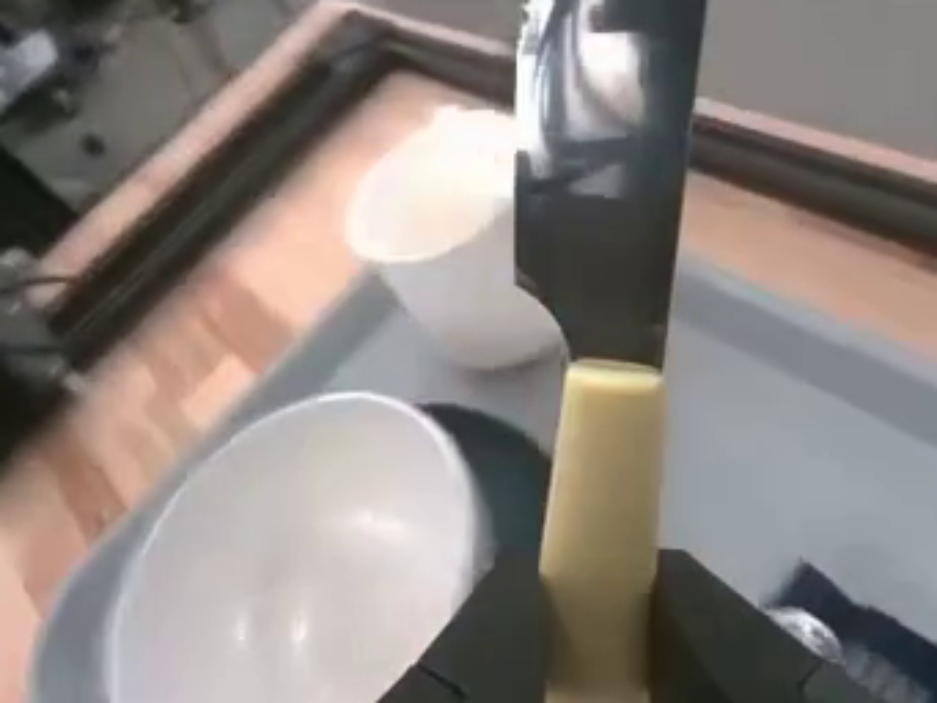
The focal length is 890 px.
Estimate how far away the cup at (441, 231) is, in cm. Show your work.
Actual size ≈ 11.0 cm
Edges: (418, 131), (472, 366)
Size in pixels = sqrt((472 - 418)^2 + (366 - 131)^2) = 241 px
Distance = focal length * actual size / size in pixels = 890 * 11.0 / 241 = 40.6 cm
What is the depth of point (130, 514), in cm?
47.2
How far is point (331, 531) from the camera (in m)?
0.373
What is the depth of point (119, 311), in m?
0.610
